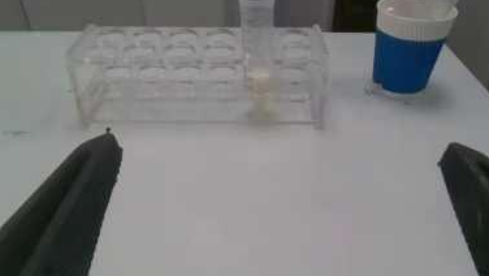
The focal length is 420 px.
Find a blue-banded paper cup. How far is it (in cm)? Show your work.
Location: (411, 34)
Endpoints: (376, 43), (441, 48)
Size in pixels = √((441 - 376)² + (48 - 43)²) = 65 px
Actual size ≈ 6.3 cm
Depth = focal length · actual size / size in pixels = 420 · 6.3 / 65 = 40.7 cm
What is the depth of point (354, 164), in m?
0.372
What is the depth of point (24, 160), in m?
0.378
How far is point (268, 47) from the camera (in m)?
0.382
